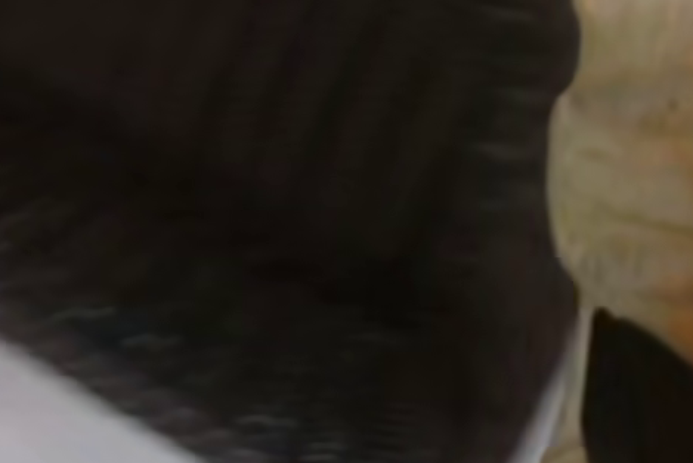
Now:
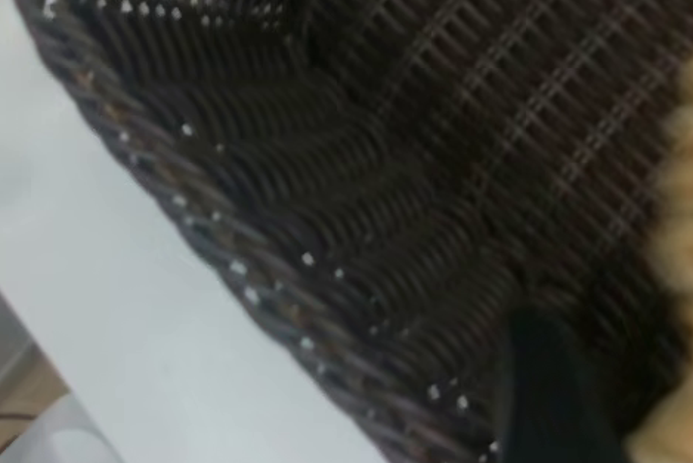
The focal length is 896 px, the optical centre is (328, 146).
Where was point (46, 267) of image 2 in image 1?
out of view
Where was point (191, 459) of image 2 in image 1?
out of view
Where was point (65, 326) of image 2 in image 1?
out of view
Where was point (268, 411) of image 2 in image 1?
[28, 388]
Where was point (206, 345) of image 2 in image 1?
out of view
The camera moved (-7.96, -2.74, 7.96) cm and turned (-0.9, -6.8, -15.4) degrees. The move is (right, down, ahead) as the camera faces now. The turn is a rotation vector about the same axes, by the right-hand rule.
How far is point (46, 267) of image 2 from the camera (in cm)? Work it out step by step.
Match in image 1: out of view, so can't triangulate
Depth by eye ≈ 34.9 cm
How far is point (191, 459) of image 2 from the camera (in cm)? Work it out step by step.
Match in image 1: out of view, so can't triangulate
Depth by eye ≈ 31.7 cm
